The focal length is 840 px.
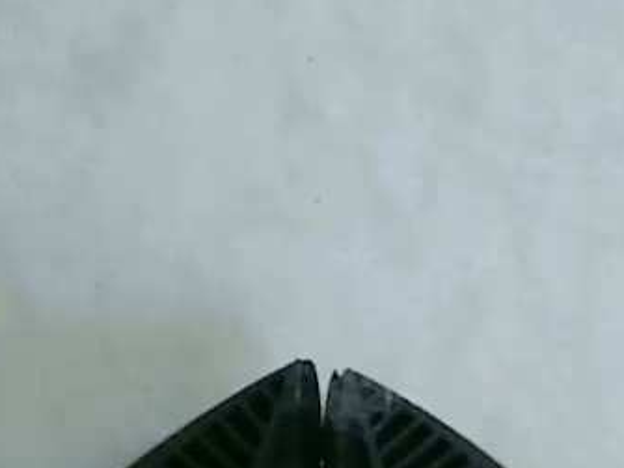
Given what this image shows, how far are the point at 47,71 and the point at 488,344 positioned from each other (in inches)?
3.98

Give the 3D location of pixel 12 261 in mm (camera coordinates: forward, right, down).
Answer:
(158, -54, 5)

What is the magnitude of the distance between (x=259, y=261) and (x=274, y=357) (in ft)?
0.062

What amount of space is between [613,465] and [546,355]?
2.8cm

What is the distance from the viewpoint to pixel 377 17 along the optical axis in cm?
17.7

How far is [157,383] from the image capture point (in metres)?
0.160

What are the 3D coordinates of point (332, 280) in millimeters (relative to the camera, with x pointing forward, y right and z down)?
(166, 4, 9)

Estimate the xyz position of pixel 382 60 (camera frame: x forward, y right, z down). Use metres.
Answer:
(0.175, 0.015, -0.036)

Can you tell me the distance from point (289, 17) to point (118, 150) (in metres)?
0.044

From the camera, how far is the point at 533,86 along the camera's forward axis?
0.179 meters

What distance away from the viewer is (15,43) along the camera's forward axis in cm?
16.7

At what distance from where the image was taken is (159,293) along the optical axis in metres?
0.162

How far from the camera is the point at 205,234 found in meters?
0.164

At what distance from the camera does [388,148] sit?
0.565 ft

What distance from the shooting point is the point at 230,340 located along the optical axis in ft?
0.538

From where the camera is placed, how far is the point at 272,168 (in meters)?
0.168

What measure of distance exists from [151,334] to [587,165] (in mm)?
97

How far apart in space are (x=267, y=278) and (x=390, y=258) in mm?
25
